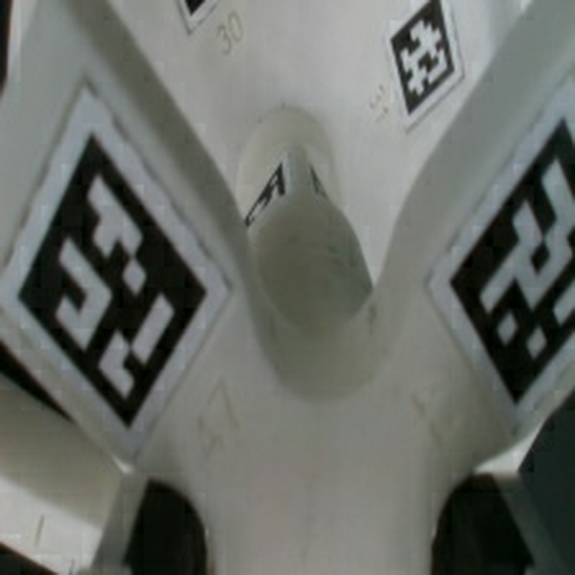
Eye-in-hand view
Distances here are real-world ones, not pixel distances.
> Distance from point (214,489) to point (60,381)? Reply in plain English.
Roughly 0.025 meters.
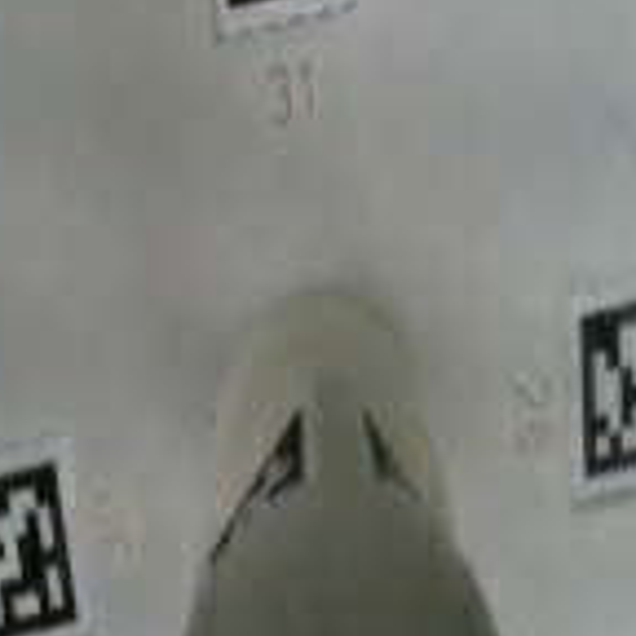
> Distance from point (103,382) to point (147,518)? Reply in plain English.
Roughly 0.018 meters.
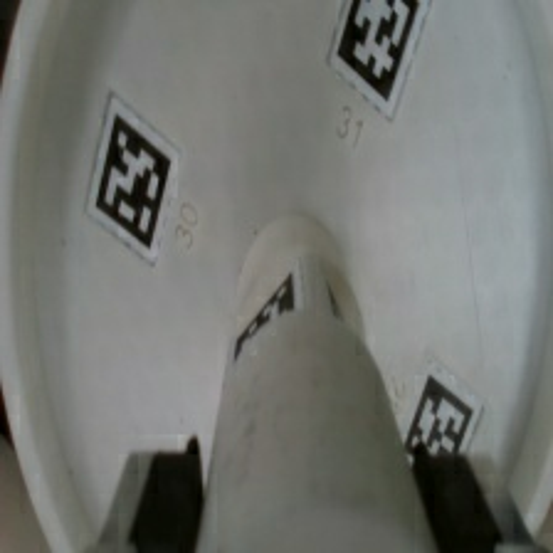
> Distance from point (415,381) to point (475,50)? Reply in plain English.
Roughly 0.068 meters.
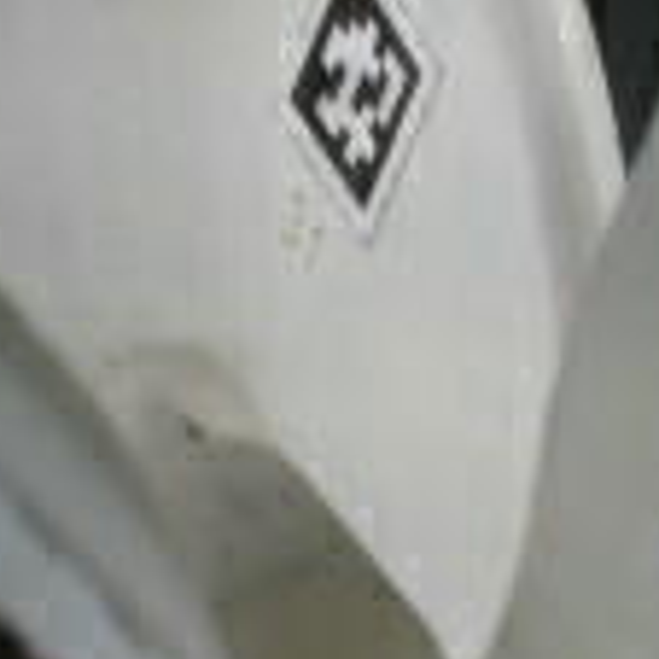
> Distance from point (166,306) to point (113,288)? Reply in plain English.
Roughly 0.009 meters.
